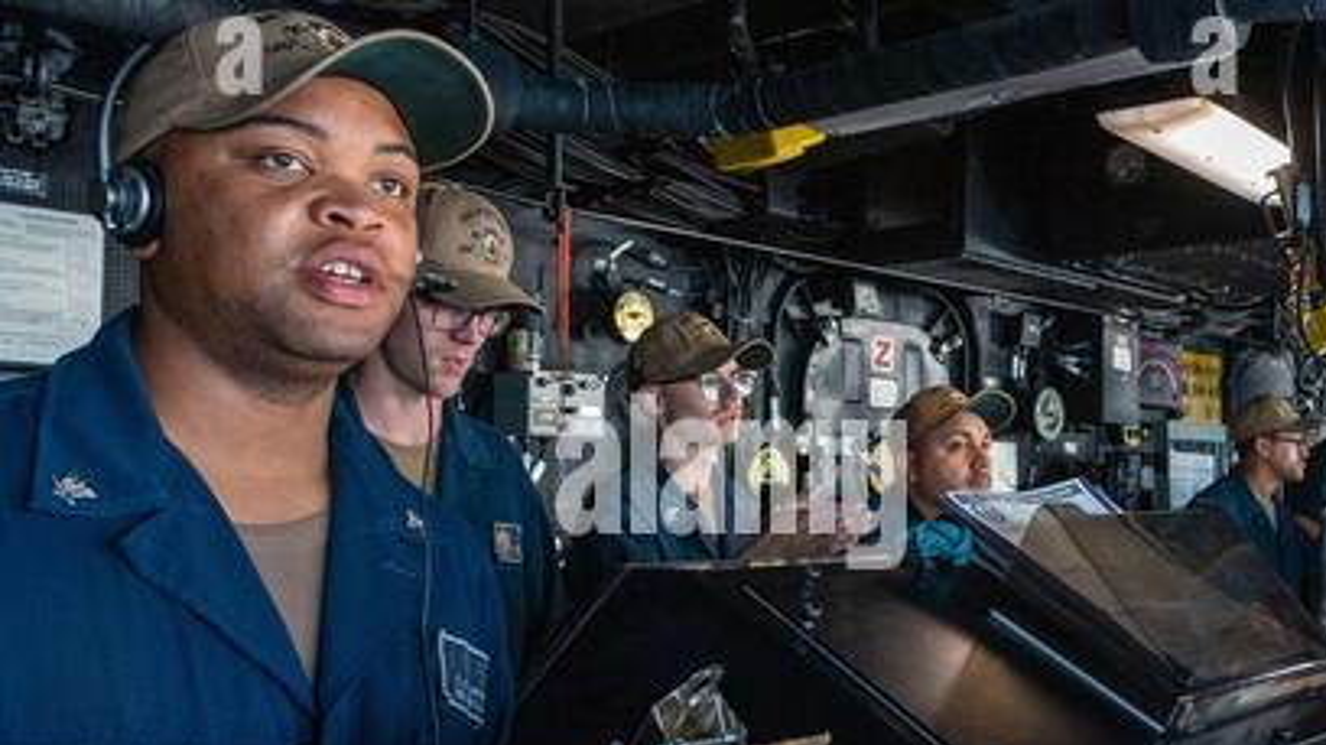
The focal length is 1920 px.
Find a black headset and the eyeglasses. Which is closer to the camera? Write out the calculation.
Black headset: pixel (128, 177), depth ≈ 136.6 cm
Eyeglasses: pixel (466, 320), depth ≈ 211.5 cm
Depths: 136.6 < 211.5
Closer to the camera: black headset
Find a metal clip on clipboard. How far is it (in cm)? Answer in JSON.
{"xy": [684, 727], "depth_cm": 117.0}
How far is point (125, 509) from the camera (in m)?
1.304
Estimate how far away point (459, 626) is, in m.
1.469
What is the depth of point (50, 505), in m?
1.287
